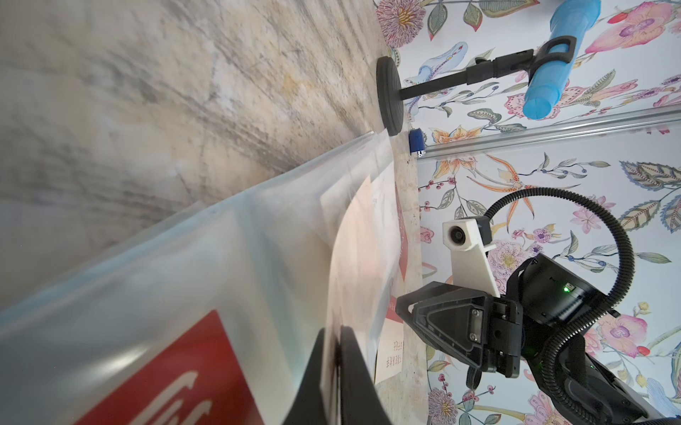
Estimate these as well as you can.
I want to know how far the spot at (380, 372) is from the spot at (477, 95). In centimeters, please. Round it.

57 cm.

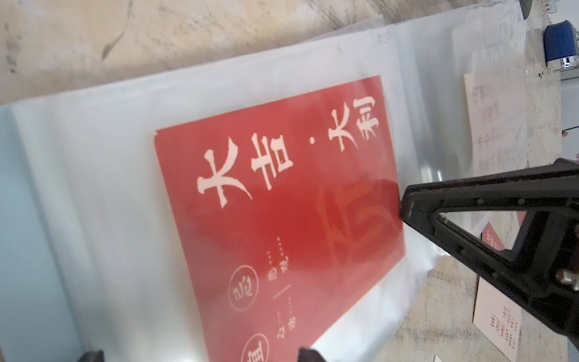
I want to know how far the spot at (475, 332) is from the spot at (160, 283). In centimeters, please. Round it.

32 cm.

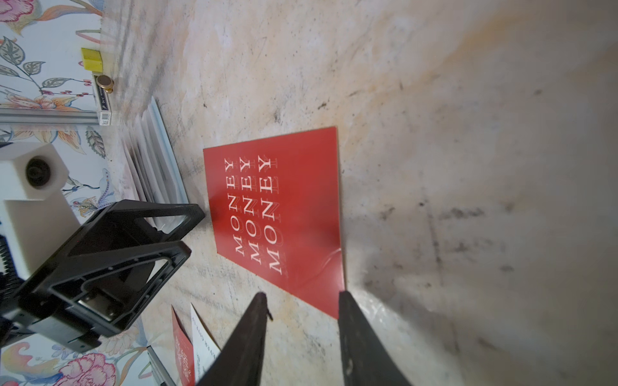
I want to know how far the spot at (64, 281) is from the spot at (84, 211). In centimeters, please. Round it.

76 cm.

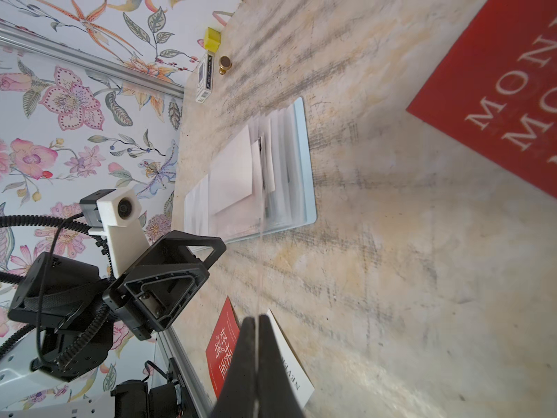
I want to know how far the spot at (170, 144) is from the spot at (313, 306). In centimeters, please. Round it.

75 cm.

